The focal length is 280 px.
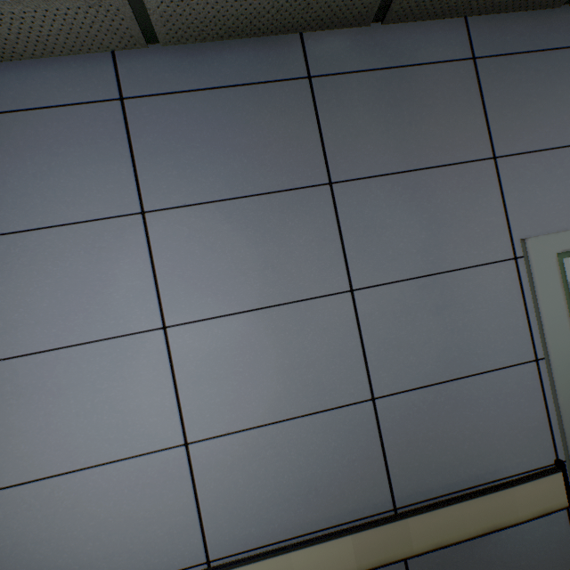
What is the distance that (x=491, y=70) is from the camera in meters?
1.37

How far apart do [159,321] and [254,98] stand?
1.05 metres

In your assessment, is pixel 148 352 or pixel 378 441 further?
pixel 378 441

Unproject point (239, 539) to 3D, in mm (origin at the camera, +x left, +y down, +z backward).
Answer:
(190, 1053, -1181)

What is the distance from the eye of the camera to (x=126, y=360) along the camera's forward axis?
1162mm

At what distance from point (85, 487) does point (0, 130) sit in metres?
1.47

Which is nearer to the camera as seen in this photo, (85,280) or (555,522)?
(85,280)

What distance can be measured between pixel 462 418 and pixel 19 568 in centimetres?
191

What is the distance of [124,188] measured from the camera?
118 centimetres

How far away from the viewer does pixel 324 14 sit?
1.22m

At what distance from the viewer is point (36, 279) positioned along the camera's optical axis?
1.14 metres

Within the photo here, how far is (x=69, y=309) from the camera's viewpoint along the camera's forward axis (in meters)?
1.15

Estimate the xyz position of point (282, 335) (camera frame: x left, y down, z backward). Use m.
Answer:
(0.01, 0.22, -1.23)

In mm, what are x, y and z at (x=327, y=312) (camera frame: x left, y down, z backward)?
(-186, 119, -1252)

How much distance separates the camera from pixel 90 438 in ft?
3.73

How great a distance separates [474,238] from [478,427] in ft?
2.85

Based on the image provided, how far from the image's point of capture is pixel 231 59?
1249 millimetres

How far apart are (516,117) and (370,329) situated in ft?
4.12

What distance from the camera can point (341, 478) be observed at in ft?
4.04

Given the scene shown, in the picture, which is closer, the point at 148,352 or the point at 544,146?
the point at 148,352

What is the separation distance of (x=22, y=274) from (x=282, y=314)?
105 centimetres
